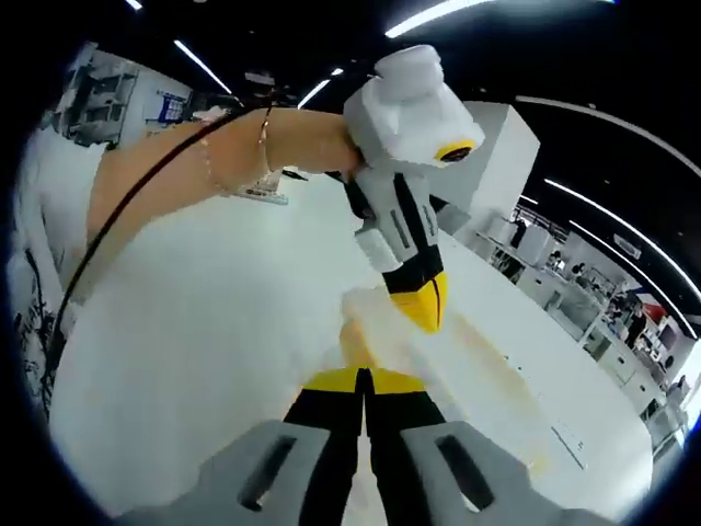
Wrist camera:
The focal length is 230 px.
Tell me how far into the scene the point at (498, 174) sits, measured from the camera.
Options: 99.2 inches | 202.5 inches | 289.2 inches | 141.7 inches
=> 99.2 inches
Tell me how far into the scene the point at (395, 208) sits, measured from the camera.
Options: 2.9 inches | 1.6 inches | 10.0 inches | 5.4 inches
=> 5.4 inches
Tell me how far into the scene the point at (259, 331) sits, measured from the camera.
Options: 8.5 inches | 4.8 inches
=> 8.5 inches
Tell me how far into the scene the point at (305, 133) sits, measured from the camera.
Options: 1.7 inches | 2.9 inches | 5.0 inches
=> 5.0 inches
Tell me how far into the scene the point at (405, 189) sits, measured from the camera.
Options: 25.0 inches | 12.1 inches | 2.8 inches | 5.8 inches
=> 5.8 inches
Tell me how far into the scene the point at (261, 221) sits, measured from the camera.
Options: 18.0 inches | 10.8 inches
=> 18.0 inches
